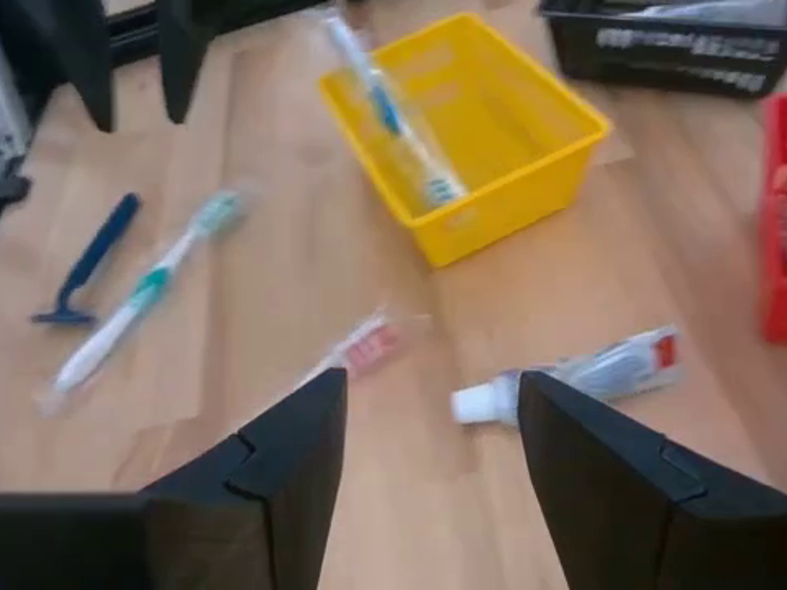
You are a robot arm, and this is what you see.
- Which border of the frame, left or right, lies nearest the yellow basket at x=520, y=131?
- Right
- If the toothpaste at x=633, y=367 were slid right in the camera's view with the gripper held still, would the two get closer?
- No
